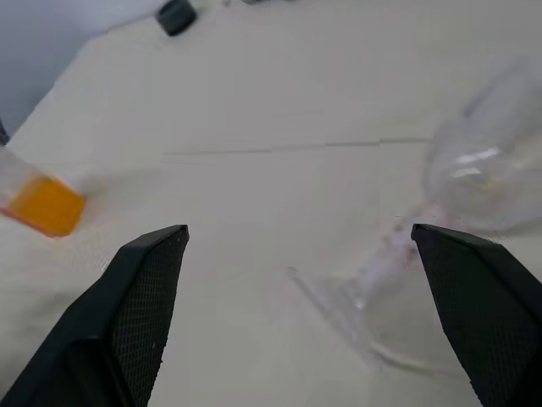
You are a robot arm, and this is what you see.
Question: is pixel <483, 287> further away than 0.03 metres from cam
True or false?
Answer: true

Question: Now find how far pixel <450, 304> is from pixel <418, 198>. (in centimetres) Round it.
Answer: about 15 centimetres

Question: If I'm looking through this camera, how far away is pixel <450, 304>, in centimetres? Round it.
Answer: about 8 centimetres

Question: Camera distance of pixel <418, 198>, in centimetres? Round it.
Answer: about 22 centimetres

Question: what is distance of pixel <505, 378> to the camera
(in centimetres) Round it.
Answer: about 6 centimetres

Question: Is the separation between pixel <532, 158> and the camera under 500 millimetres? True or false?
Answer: true

